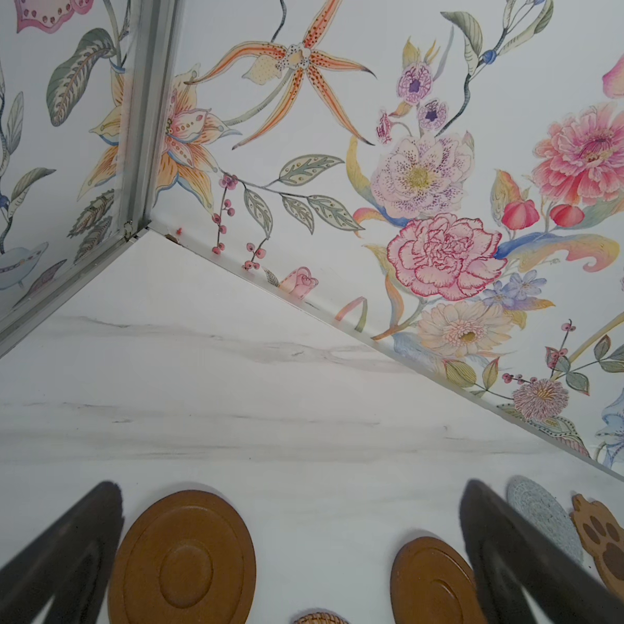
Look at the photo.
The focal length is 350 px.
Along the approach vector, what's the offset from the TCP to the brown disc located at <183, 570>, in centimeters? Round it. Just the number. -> 9
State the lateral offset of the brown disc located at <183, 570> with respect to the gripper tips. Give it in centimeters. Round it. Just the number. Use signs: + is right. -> -8
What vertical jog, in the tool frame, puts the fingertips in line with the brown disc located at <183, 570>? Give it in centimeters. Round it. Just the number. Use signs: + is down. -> 21
